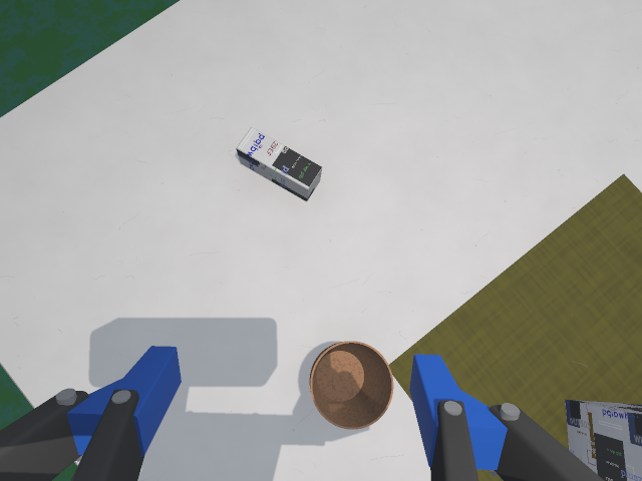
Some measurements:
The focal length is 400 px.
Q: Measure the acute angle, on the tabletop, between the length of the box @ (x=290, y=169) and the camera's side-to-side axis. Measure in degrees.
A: 30°
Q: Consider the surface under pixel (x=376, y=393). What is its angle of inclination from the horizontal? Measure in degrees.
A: 85°
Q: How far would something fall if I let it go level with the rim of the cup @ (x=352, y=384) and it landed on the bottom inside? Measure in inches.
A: 3 in
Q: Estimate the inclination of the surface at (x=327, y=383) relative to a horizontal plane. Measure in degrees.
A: 0°
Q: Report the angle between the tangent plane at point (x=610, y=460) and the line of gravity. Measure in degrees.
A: 0°
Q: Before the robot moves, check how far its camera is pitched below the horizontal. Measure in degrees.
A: 75°
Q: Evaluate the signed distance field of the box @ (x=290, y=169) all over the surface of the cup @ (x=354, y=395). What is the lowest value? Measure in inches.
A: 6 in
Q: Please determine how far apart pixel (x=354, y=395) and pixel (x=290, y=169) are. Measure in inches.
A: 9 in
